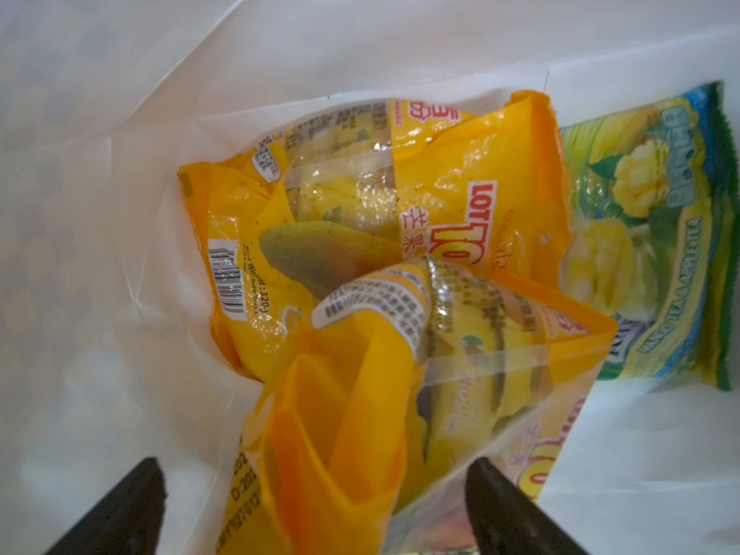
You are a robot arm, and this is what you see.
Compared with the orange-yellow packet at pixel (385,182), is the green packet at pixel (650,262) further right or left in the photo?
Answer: Right.
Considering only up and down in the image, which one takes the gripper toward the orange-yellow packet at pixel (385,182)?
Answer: Up.
